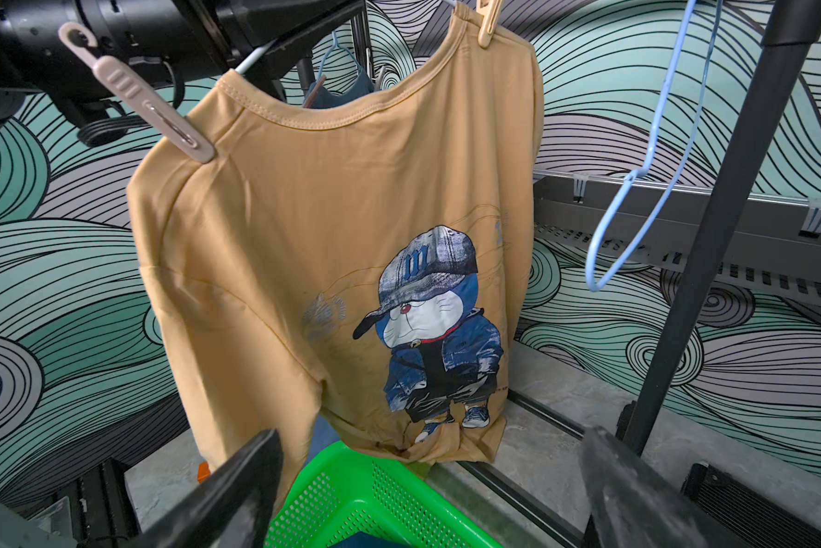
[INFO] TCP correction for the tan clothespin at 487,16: right: 5.2cm, up: 14.9cm
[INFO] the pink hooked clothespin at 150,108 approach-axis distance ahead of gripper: 13.2cm
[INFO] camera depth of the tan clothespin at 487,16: 27.4cm
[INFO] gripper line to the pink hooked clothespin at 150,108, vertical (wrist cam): up: 8.4cm
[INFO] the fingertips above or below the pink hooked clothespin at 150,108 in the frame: below
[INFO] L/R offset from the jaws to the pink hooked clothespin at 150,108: left: 15.8cm
